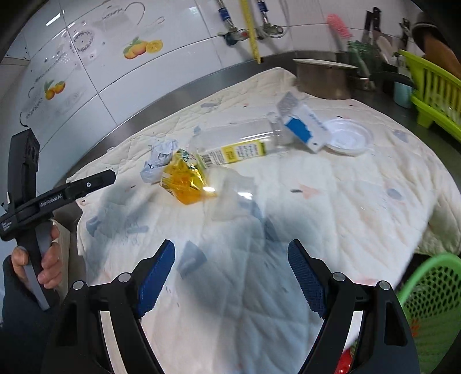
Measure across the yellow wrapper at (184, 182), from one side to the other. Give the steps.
Actual size ≈ 6.0 cm
Edge pixels: (174, 195), (201, 162)
Size in pixels = √((201 - 174)² + (195 - 162)²) = 43 px
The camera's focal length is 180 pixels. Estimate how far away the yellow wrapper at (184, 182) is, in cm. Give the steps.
Distance = focal length · actual size / size in pixels = 180 · 6.0 / 43 = 25.1 cm
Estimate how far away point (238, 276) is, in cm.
16.2
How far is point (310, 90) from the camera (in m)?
0.375
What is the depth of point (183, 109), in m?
0.403
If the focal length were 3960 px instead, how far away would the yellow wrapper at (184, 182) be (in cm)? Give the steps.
Distance = focal length · actual size / size in pixels = 3960 · 6.0 / 43 = 552.6 cm
